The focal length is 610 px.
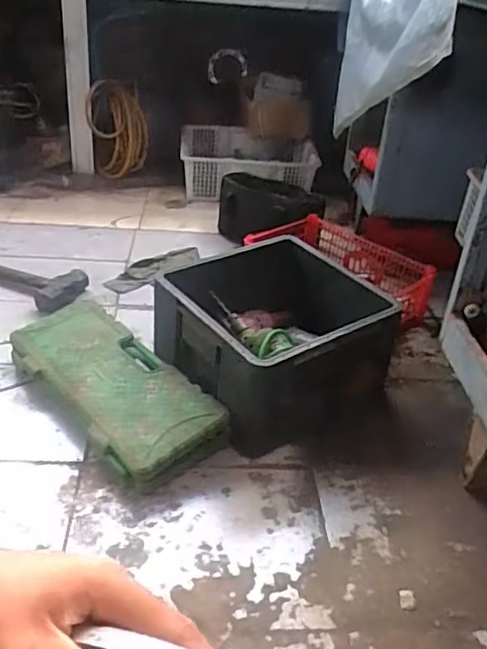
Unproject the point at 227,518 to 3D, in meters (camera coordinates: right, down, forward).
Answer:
(-0.026, 0.315, 0.999)

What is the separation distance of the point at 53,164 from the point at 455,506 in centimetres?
184.1

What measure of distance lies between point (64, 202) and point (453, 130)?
4.174ft

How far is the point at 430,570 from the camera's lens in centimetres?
94.4

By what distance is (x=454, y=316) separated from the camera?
1.076 metres

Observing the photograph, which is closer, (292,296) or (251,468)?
(251,468)

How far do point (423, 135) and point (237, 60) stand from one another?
1.501 m

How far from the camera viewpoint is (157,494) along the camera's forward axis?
3.365 ft

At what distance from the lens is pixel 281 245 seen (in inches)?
51.56

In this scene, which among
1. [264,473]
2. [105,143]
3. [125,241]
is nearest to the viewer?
[264,473]

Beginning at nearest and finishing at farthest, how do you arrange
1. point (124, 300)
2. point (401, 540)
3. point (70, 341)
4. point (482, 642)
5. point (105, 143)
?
point (482, 642) < point (401, 540) < point (70, 341) < point (124, 300) < point (105, 143)

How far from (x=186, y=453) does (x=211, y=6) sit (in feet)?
4.791

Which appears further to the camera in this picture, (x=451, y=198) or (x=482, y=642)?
(x=451, y=198)

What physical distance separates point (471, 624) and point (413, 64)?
99.7 cm

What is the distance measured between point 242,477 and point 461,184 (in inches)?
35.79

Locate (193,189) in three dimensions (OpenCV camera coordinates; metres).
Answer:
(-0.175, -0.473, 2.112)

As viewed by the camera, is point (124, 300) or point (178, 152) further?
point (178, 152)

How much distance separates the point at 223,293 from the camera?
133.8 cm

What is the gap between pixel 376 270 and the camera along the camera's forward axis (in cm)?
156.0

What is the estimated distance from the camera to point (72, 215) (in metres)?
1.953

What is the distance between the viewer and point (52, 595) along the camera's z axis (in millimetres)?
264

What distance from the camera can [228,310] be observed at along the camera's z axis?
4.271 feet

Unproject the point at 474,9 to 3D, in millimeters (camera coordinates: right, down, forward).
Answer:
(402, -549, 1044)
